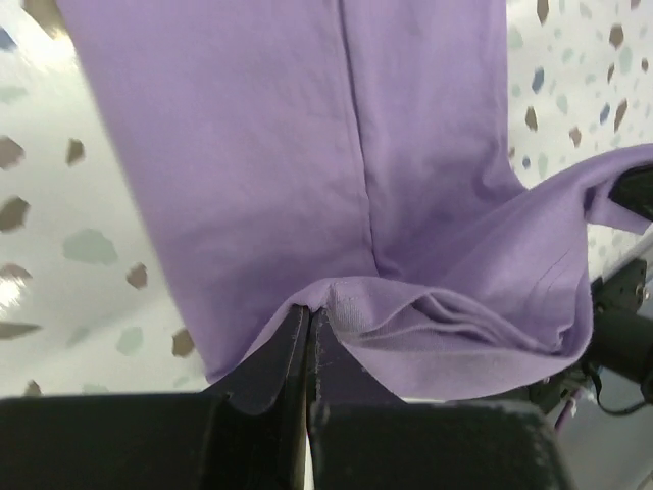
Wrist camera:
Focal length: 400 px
(1) Please identify which of pixel (555, 37) and pixel (309, 365) is nearest the camera.
Solution: Pixel (309, 365)
(2) which one closer to camera, pixel (573, 207) or pixel (462, 192)?
Solution: Pixel (573, 207)
(3) Depth to pixel (444, 378), please.
Solution: ~15.8 cm
(4) Is pixel (544, 358) nearer to the point the photo was taken from than pixel (570, 138)?
Solution: Yes
(5) Any idea how far pixel (309, 365) is from pixel (544, 358)?
Solution: ~12.4 cm
